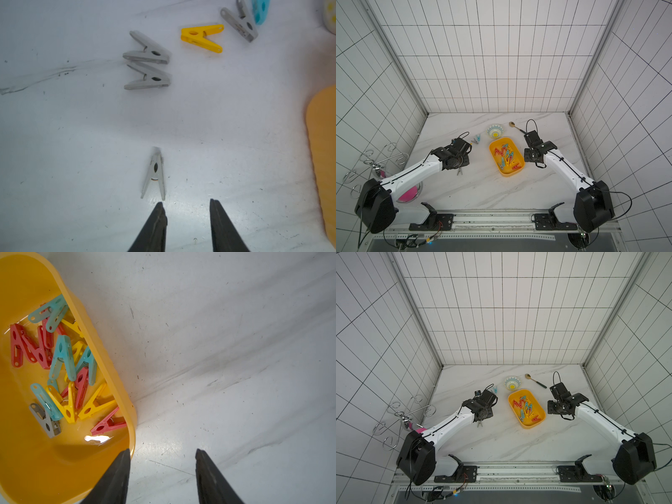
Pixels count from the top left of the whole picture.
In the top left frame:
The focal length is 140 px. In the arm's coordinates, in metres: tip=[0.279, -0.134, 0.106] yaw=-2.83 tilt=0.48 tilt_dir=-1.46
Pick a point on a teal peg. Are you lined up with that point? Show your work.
Teal peg: pixel (259, 10)
Spot straight below the gripper: (176, 166)
Gap right in the picture ≈ 0.109 m
Gap up in the picture ≈ 0.191 m
Picture right, in the arm's axes = (cos(yaw), sin(yaw)) = (cos(-2.83), sin(-2.83)) = (-0.952, -0.307)
Picture up, in the arm's axes = (-sin(yaw), cos(yaw)) = (0.307, -0.952)
Move = gap right · picture right + gap up · picture up = 0.109 · (-0.952, -0.307) + 0.191 · (0.307, -0.952) = (-0.045, -0.215) m
New position = tip + move = (0.279, -0.134) + (-0.045, -0.215) = (0.234, -0.349) m
Distance to move = √((-0.045)² + (-0.215)²) = 0.220 m
Lined up (within 0.02 m)? 0.220 ≥ 0.02, so no
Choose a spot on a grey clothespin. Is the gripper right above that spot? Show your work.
Grey clothespin: pixel (156, 172)
Spot straight below the gripper: (176, 166)
Gap right in the picture ≈ -0.026 m
Gap up in the picture ≈ -0.006 m
Picture right, in the arm's axes = (cos(yaw), sin(yaw)) = (cos(-2.83), sin(-2.83)) = (-0.952, -0.307)
Picture up, in the arm's axes = (-sin(yaw), cos(yaw)) = (0.307, -0.952)
Move = gap right · picture right + gap up · picture up = -0.026 · (-0.952, -0.307) + (-0.006) · (0.307, -0.952) = (0.023, 0.014) m
New position = tip + move = (0.279, -0.134) + (0.023, 0.014) = (0.302, -0.120) m
Distance to move = √(0.023² + 0.014²) = 0.027 m
Lined up (within 0.02 m)? 0.027 ≥ 0.02, so no
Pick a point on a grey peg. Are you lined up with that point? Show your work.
Grey peg: pixel (240, 21)
Spot straight below the gripper: (176, 166)
Gap right in the picture ≈ 0.082 m
Gap up in the picture ≈ 0.176 m
Picture right, in the arm's axes = (cos(yaw), sin(yaw)) = (cos(-2.83), sin(-2.83)) = (-0.952, -0.307)
Picture up, in the arm's axes = (-sin(yaw), cos(yaw)) = (0.307, -0.952)
Move = gap right · picture right + gap up · picture up = 0.082 · (-0.952, -0.307) + 0.176 · (0.307, -0.952) = (-0.024, -0.193) m
New position = tip + move = (0.279, -0.134) + (-0.024, -0.193) = (0.255, -0.327) m
Distance to move = √((-0.024)² + (-0.193)²) = 0.194 m
Lined up (within 0.02 m)? 0.194 ≥ 0.02, so no
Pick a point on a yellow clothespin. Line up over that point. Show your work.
Yellow clothespin: pixel (203, 37)
Spot straight below the gripper: (176, 166)
Gap right in the picture ≈ 0.034 m
Gap up in the picture ≈ 0.154 m
Picture right, in the arm's axes = (cos(yaw), sin(yaw)) = (cos(-2.83), sin(-2.83)) = (-0.952, -0.307)
Picture up, in the arm's axes = (-sin(yaw), cos(yaw)) = (0.307, -0.952)
Move = gap right · picture right + gap up · picture up = 0.034 · (-0.952, -0.307) + 0.154 · (0.307, -0.952) = (0.015, -0.157) m
New position = tip + move = (0.279, -0.134) + (0.015, -0.157) = (0.294, -0.291) m
Distance to move = √(0.015² + (-0.157)²) = 0.158 m
Lined up to begin with (within 0.02 m)? 0.158 ≥ 0.02, so no
